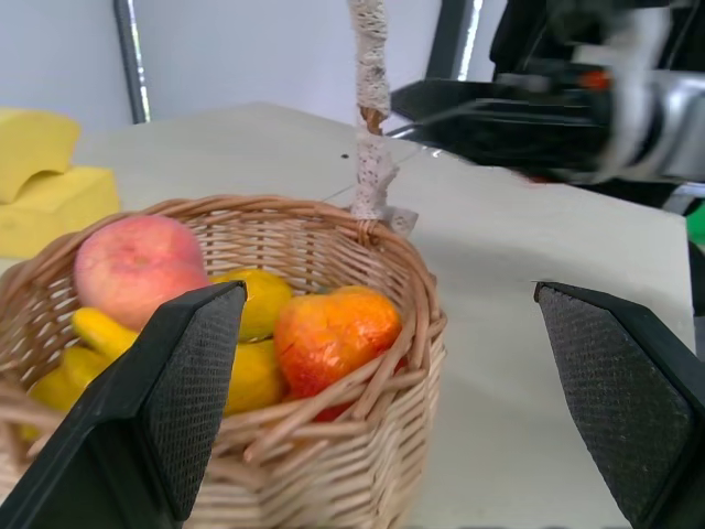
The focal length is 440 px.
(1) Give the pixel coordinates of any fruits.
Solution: 331,336
